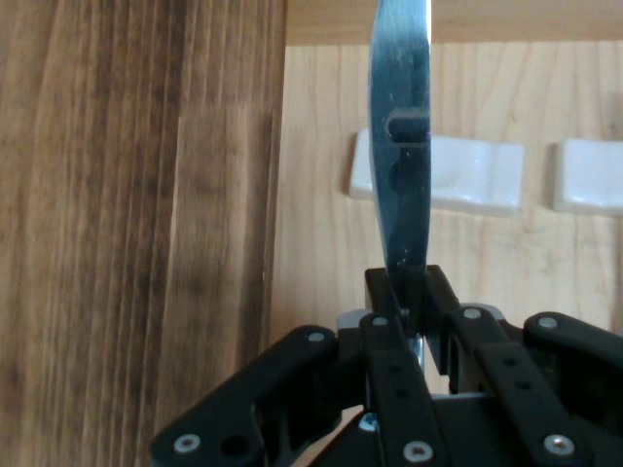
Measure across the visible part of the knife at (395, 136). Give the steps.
Real size: about 1.7 cm
Endpoints: (370, 136), (430, 136)
Size in the image = 430 - 370 = 60 px
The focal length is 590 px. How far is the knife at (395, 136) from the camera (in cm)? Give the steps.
Distance = focal length * real size / size in the image = 590 * 1.7 / 60 = 16.7 cm
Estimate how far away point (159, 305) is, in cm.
29.1
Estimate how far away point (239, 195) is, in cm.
28.9
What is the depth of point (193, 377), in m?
0.284
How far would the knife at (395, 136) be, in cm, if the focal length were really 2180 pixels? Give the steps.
Distance = focal length * real size / size in the image = 2180 * 1.7 / 60 = 61.8 cm
